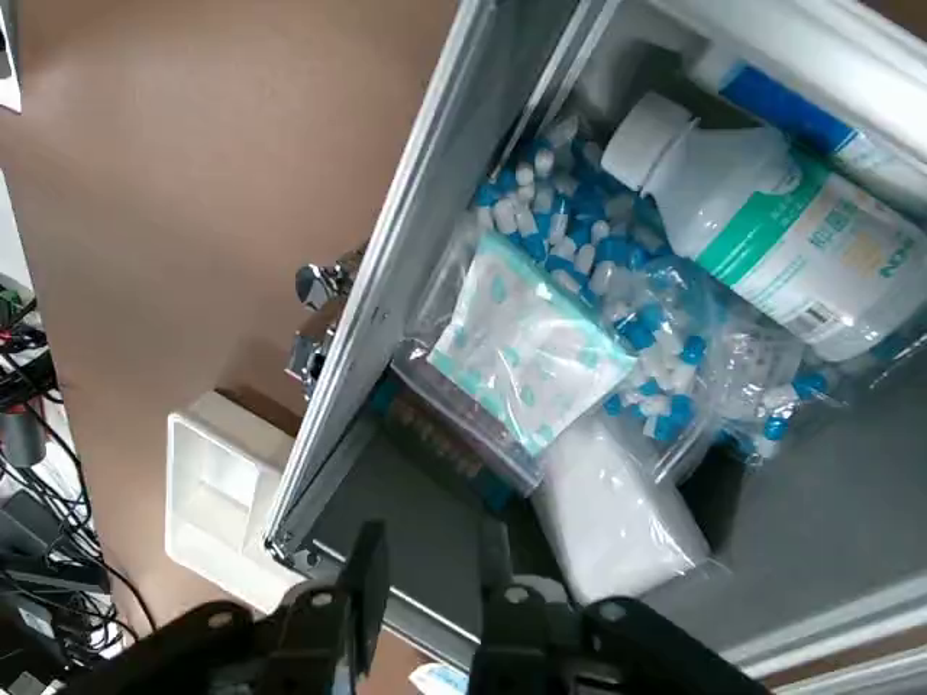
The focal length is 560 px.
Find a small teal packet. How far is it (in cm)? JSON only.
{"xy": [527, 340], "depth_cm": 20.1}
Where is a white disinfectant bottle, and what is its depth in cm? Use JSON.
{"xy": [753, 217], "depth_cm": 16.0}
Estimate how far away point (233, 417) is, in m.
0.39
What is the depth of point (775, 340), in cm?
19.3
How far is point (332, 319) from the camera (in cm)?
15.5
